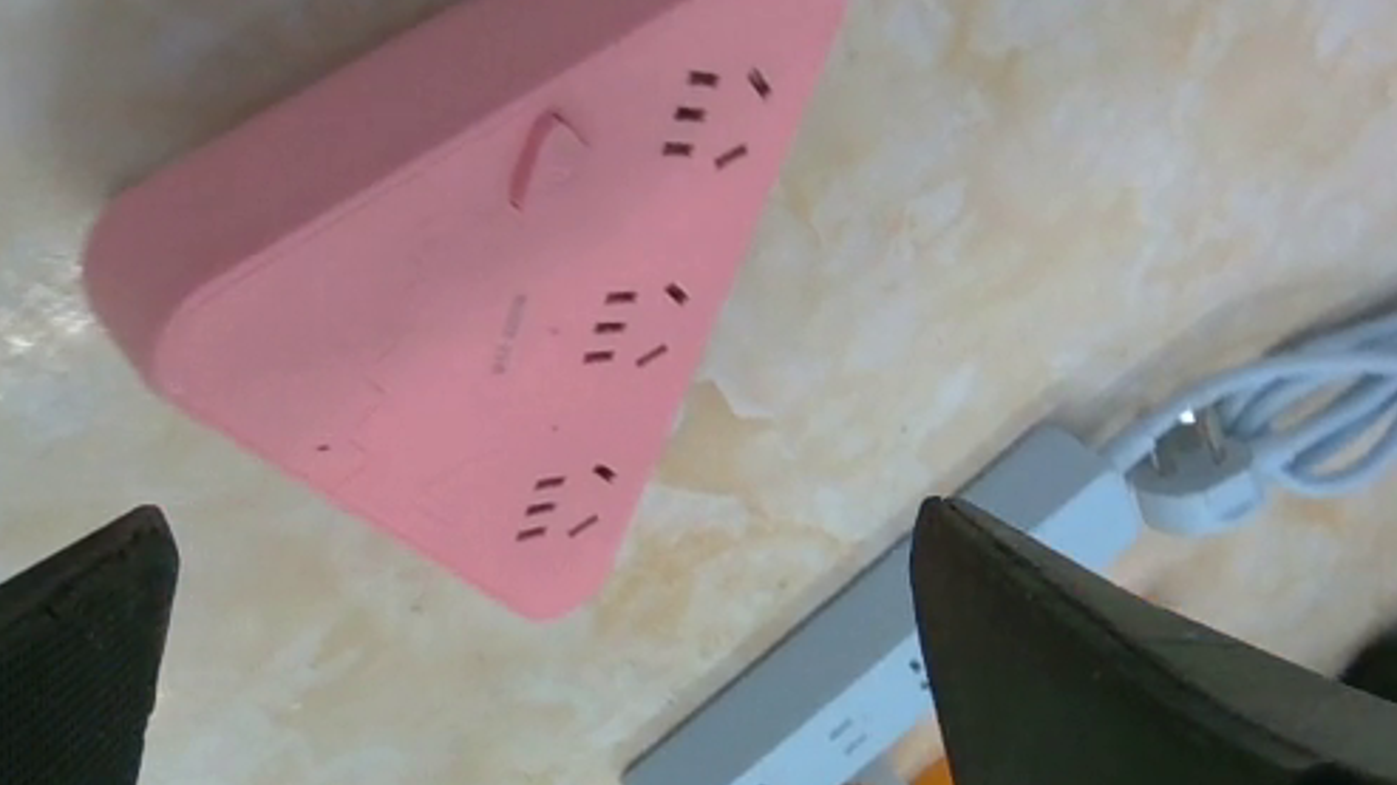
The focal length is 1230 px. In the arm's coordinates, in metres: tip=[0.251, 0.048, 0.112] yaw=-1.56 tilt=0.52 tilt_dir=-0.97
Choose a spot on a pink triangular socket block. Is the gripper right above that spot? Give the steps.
Pink triangular socket block: at (409, 281)
Going straight down, the gripper lands at: (393, 310)
Error right in the image ≈ 0.003 m
Error up in the image ≈ 0.004 m
Image right, in the arm's axes = (cos(yaw), sin(yaw)) = (cos(-1.56), sin(-1.56)) = (0.011, -1.000)
Image up, in the arm's axes = (-sin(yaw), cos(yaw)) = (1.000, 0.011)
Move = error right * image right + error up * image up = 0.003 * (0.011, -1.000) + 0.004 * (1.000, 0.011) = (0.004, -0.003) m
New position = tip + move = (0.251, 0.048) + (0.004, -0.003) = (0.255, 0.045) m
Length of the move = sqrt(0.004^2 + (-0.003)^2) = 0.005 m
Lined up (within 0.02 m)? 0.005 < 0.02, so yes
